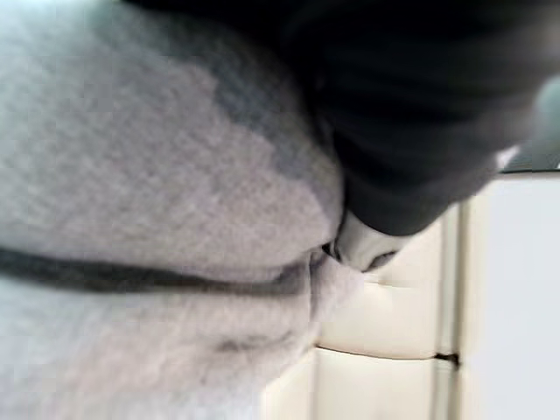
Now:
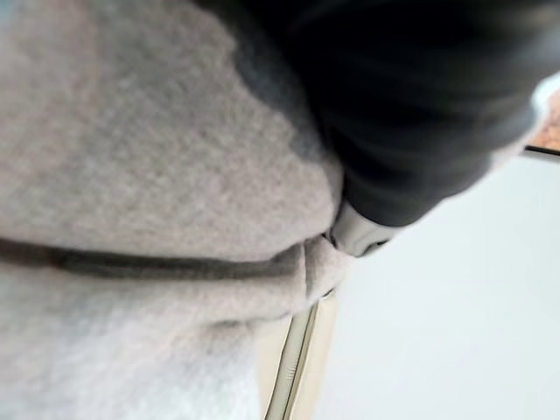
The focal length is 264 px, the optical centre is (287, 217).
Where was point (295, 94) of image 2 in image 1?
moved
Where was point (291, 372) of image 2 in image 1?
out of view
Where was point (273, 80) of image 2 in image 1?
moved
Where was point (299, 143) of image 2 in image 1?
moved
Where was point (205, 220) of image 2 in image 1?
moved
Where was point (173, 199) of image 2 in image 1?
moved
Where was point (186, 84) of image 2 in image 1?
moved
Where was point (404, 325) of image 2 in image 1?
out of view
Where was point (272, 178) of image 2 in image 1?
moved
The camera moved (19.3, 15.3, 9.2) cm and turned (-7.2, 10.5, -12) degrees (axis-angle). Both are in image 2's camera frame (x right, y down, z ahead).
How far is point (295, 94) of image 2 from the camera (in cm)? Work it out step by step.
In image 1: it moved, so can't triangulate
Estimated depth ~ 6.6 cm
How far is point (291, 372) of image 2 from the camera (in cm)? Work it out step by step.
In image 1: out of view, so can't triangulate
Estimated depth ~ 78.5 cm
